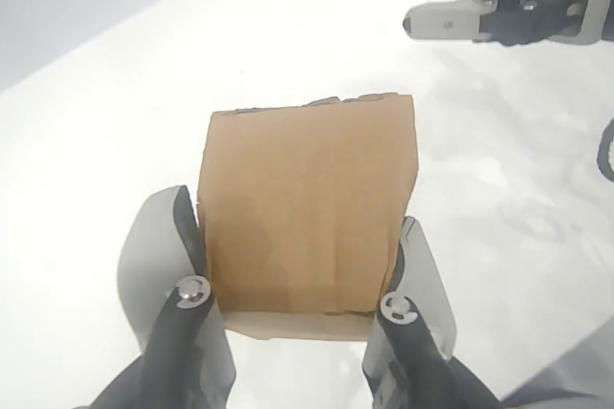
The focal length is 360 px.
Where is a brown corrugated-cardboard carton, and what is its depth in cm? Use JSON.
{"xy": [305, 193], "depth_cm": 11.9}
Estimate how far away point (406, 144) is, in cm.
12.1
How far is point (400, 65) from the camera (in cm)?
39.2
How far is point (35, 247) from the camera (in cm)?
38.0
